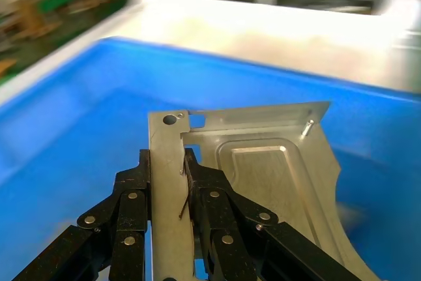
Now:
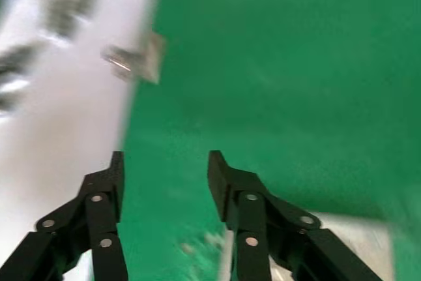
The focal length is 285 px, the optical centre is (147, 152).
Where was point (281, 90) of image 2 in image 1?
out of view
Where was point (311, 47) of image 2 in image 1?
out of view
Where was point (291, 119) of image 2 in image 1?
out of view
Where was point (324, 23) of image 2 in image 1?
out of view
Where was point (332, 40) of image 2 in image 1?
out of view
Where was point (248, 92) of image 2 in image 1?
out of view
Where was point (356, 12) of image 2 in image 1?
out of view
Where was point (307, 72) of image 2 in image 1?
out of view
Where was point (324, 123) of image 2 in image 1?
out of view
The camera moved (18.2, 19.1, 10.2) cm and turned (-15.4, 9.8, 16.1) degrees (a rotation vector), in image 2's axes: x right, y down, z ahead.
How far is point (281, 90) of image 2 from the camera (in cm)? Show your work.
In image 1: out of view, so can't triangulate
Depth by eye: about 30.9 cm
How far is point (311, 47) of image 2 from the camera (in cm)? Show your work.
In image 1: out of view, so can't triangulate
Depth by eye: about 32.4 cm
